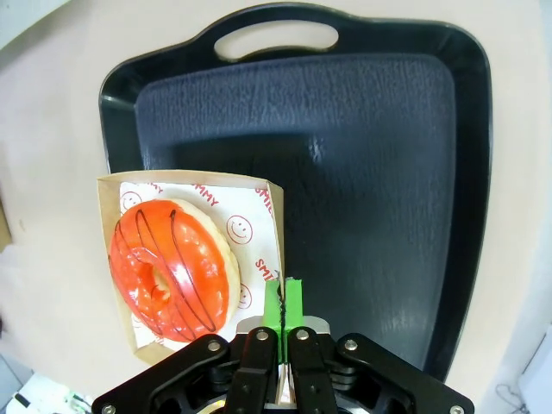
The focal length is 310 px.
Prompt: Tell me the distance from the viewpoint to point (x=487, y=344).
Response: 25.2 cm

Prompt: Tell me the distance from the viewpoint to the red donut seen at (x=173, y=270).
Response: 14.5 cm

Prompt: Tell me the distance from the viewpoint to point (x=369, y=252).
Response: 23.5 cm

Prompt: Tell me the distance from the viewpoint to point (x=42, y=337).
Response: 40.0 cm

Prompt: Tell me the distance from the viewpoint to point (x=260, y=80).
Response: 20.9 cm

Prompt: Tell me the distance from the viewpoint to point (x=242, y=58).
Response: 20.3 cm

